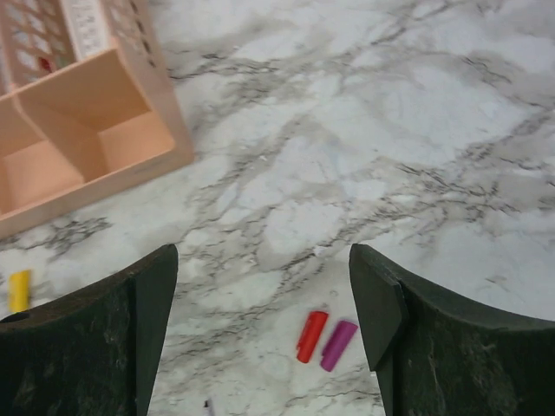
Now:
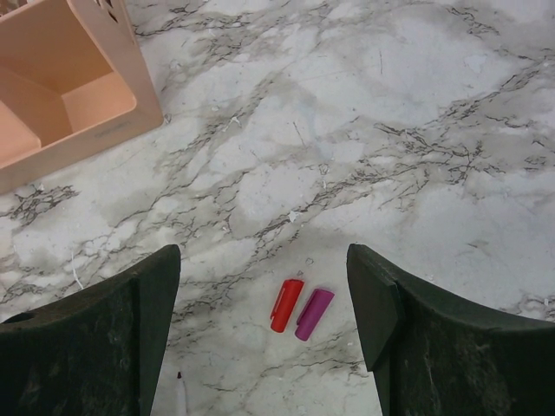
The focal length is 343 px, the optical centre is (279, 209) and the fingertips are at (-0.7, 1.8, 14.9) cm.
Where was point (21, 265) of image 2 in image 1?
[54, 293]
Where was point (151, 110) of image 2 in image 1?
[184, 148]
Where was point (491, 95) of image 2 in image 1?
[505, 139]
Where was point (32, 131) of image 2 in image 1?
[75, 167]
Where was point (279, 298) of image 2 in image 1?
[304, 329]
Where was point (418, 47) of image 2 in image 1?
[435, 93]
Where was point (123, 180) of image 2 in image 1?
[155, 213]
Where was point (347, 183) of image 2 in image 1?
[369, 219]
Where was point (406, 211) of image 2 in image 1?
[426, 246]
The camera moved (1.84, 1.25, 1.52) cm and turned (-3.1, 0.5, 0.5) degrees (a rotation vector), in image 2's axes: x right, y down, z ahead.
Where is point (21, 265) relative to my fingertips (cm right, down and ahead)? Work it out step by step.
Match in image 1: (54, 293)
Lens distortion: small
Without the rotation = (54, 293) rotated by (3.1, -0.5, -0.5) degrees = (53, 276)
Disparity in x = 53 − 21 = 32 px
Pixels from centre = 53 − 279 = -226 px
Depth = (focal length × move right − pixels from centre × move ahead) ÷ disparity = (343 × 1.84 − (-226) × 1.52) ÷ 32 = (631.12 − (-343.52)) ÷ 32 = 974.64 ÷ 32 = 30.5 cm
Right of the camera ≈ -23.3 cm
Down from the camera ≈ 5.1 cm
From the fingertips = (right, down, depth) − fingertips = (-23.3, 5.1, 30.5) − (-0.7, 1.8, 14.9) = (-22.6, 3.3, 15.6) cm
Between the fingers? no
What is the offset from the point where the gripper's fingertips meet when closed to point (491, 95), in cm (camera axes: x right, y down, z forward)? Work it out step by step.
Match in image 1: (505, 139)
Lens distortion: small
Without the rotation = (505, 139) rotated by (3.1, -0.5, -0.5) degrees = (503, 118)
Disparity in y = 118 − 95 = 23 px
Pixels from centre = 118 − 209 = -91 px
Depth = (focal length × move down − pixels from centre × move ahead) ÷ disparity = (343 × 1.25 − (-91) × 1.52) ÷ 23 = (428.75 − (-138.32)) ÷ 23 = 567.07 ÷ 23 = 24.7 cm
Right of the camera ≈ 15.5 cm
Down from the camera ≈ -8.3 cm
From the fingertips = (right, down, depth) − fingertips = (15.5, -8.3, 24.7) − (-0.7, 1.8, 14.9) = (16.2, -10.1, 9.8) cm
Between the fingers? no
